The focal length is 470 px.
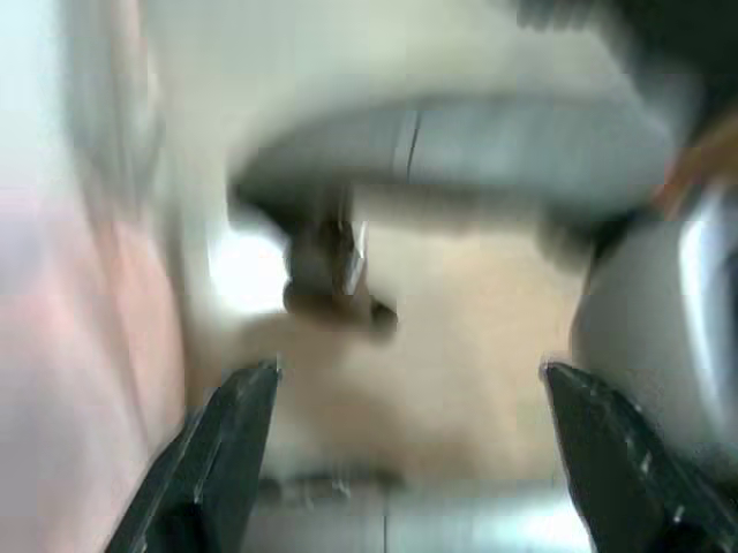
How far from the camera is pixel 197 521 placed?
6.8 cm

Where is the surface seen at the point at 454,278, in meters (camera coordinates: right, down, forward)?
(0.156, 0.006, 0.892)

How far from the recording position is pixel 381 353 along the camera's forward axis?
847mm

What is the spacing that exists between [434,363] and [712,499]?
801 millimetres

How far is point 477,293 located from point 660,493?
831mm

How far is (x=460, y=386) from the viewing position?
84.5 centimetres

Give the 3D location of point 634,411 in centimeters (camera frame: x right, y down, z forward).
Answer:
(4.6, 2.4, 8.3)

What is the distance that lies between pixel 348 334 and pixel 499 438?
0.320 m

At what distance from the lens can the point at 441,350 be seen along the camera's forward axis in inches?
33.81

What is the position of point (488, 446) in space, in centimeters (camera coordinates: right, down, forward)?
(20.0, 29.7, 81.2)

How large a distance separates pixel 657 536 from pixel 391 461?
771 mm

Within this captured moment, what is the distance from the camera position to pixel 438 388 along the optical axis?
2.763 ft

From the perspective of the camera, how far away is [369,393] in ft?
2.725

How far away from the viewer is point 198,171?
82.8 centimetres

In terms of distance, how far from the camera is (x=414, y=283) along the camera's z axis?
88.0 cm

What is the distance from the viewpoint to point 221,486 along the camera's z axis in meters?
0.073

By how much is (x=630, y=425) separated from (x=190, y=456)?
0.073 meters
